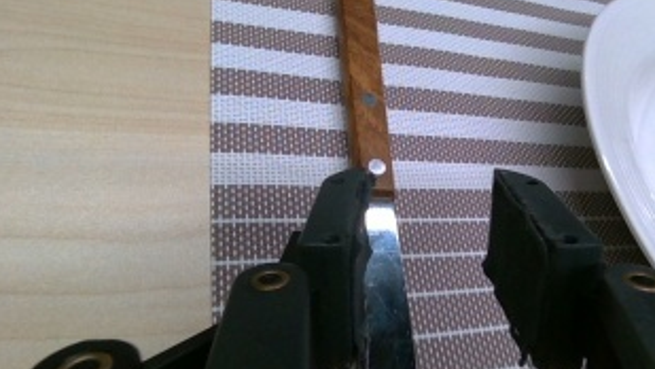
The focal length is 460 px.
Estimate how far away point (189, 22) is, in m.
0.165
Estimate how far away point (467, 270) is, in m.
0.155
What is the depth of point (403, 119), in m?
0.176
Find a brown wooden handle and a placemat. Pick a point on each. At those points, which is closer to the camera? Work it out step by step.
Brown wooden handle: pixel (359, 39), depth: about 17.7 cm
Placemat: pixel (486, 13), depth: about 22.5 cm
Depths: 17.7 < 22.5
Closer to the camera: brown wooden handle
